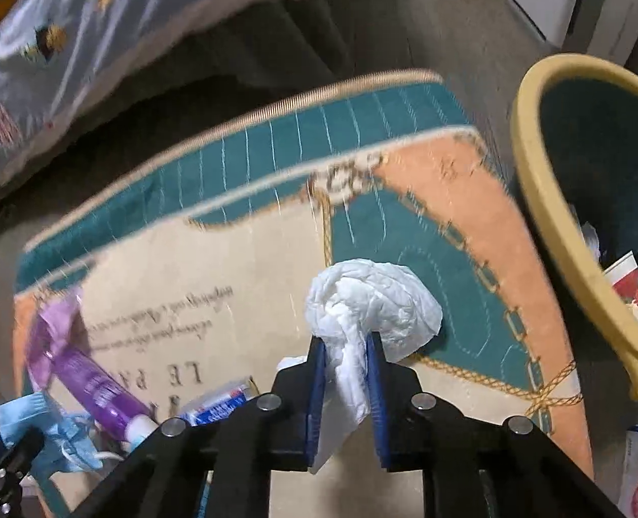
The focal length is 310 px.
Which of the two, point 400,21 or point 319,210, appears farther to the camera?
point 400,21

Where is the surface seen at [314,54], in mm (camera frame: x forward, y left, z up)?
(382, 12, 295)

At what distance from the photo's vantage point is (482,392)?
0.410ft

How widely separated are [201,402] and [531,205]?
0.677 ft

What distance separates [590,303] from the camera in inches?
4.01

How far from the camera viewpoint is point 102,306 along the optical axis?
0.670ft

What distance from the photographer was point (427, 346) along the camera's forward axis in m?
0.141

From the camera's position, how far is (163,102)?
67.0 cm

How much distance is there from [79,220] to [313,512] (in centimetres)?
30.5

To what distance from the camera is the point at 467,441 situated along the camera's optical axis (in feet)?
0.187

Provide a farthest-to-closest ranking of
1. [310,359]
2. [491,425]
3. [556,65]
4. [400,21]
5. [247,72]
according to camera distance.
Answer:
[400,21] → [247,72] → [556,65] → [310,359] → [491,425]

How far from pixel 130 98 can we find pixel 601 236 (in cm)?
76.6

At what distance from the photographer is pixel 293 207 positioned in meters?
0.184

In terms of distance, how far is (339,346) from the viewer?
0.370 feet

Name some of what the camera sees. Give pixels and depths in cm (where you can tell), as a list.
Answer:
- crumpled white tissue [376,296]: 11.9 cm
- blue quilt [96,28]
- patterned rug [451,201]: 15.9 cm

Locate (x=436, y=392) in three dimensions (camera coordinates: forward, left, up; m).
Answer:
(0.132, -0.055, -0.064)

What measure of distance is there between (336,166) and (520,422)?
0.541 feet

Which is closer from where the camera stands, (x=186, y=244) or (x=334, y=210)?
(x=334, y=210)
